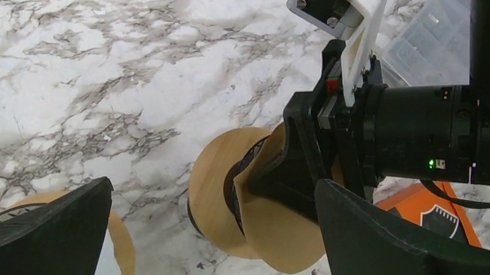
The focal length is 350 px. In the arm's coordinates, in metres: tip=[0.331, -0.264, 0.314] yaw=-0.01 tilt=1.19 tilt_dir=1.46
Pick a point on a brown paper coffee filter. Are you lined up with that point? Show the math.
Brown paper coffee filter: at (212, 217)
Spot straight below the gripper: (160, 227)
Offset right in the image ≈ 0.034 m
Offset up in the image ≈ 0.000 m
Image right, in the arm's axes = (cos(yaw), sin(yaw)) = (cos(-0.01), sin(-0.01)) = (1.000, -0.010)
Image up, in the arm's axes = (-sin(yaw), cos(yaw)) = (0.010, 1.000)
Move = offset right * image right + offset up * image up = 0.034 * (1.000, -0.010) + 0.000 * (0.010, 1.000) = (0.034, 0.000) m
New position = tip + move = (0.331, -0.264) + (0.034, 0.000) = (0.365, -0.264) m
Length of the move = sqrt(0.034^2 + 0.000^2) = 0.034 m
Lined up (within 0.02 m)? 0.034 >= 0.02, so no
